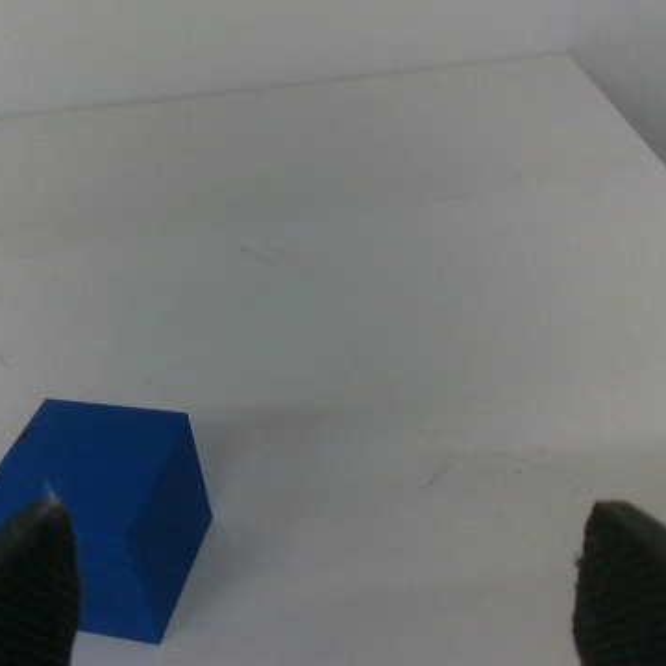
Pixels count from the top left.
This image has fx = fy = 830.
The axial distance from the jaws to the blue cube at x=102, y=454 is 11.6 centimetres.
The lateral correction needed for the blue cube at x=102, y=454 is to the left.
